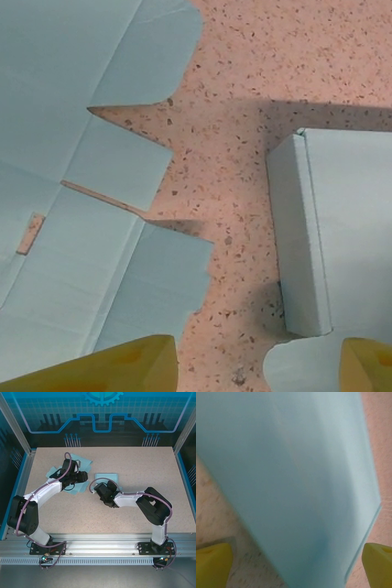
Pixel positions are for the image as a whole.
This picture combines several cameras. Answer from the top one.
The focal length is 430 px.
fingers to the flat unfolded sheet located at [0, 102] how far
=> 18.8 centimetres.
